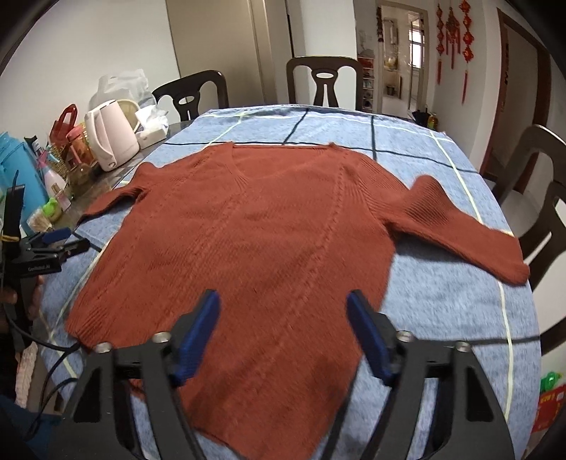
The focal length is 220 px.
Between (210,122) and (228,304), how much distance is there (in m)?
0.530

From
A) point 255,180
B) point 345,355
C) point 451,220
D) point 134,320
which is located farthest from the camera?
point 255,180

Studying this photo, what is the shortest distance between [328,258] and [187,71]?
142.7cm

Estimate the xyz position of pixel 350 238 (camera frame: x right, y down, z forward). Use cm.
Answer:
(6.4, 0.1, 19.6)

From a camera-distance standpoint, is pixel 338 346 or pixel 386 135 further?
pixel 386 135

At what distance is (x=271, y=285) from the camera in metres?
0.174

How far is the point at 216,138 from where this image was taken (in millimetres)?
438

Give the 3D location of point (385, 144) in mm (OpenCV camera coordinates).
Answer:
(190, -170, 341)

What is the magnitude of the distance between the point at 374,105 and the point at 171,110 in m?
2.883

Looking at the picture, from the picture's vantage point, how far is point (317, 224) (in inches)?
8.50

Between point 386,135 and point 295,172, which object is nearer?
point 295,172

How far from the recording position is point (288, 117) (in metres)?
0.466

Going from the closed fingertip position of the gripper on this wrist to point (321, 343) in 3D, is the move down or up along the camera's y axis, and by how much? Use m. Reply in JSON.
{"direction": "down", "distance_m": 0.037}

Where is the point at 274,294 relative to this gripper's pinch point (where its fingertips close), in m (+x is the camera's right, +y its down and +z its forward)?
(-0.006, 0.008, 0.039)

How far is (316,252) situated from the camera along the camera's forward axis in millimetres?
190

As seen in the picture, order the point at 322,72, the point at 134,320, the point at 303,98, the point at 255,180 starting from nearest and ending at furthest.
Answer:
1. the point at 134,320
2. the point at 255,180
3. the point at 322,72
4. the point at 303,98

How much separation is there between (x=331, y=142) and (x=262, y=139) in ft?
0.468

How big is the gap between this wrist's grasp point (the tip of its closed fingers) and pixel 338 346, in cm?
5.5

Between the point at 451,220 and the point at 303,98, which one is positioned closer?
the point at 451,220

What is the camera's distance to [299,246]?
19.6 centimetres

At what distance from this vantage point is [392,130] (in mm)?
388

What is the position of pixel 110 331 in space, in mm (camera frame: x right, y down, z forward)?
(-165, 90, 148)

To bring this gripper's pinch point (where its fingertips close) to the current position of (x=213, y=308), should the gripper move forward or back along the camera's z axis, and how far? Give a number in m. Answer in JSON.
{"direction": "back", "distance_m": 0.028}

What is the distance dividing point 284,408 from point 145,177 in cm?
37.5

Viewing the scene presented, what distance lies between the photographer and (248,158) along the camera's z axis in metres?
0.337

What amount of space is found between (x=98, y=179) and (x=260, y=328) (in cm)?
66.3

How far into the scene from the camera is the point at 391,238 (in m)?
0.192
